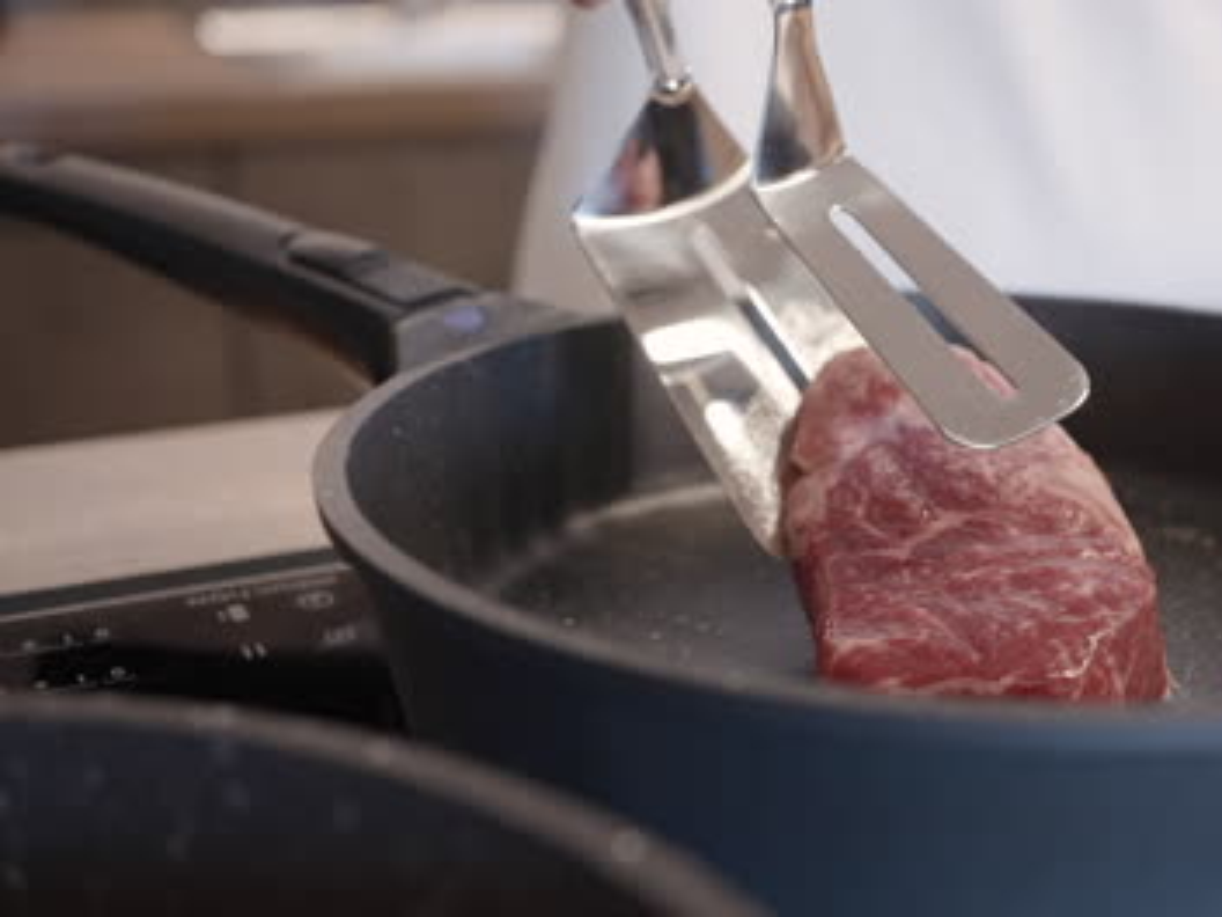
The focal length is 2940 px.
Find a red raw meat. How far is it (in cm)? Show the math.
Pixel: (963, 554)
Endpoints: (793, 453), (1168, 679)
Size in pixels = √((1168 − 793)² + (679 − 453)²) = 438 px
Real size ≈ 10.5 cm
Distance from the camera = focal length × real size / size in pixels = 2940 × 10.5 / 438 = 70.5 cm
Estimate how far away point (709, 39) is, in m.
0.950
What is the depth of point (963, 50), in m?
0.972
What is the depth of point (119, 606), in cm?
73.3
